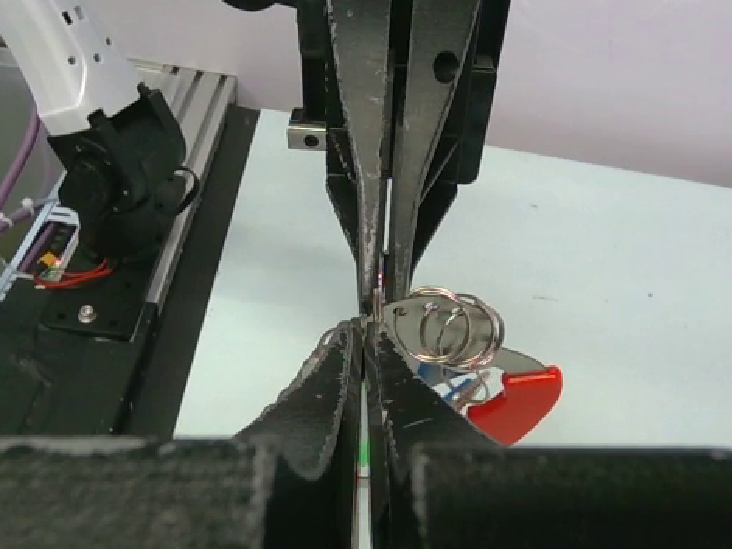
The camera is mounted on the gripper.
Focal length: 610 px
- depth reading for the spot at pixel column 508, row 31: 693 millimetres
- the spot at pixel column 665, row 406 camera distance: 533 millimetres
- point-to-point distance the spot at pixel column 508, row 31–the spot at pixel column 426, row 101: 571 millimetres
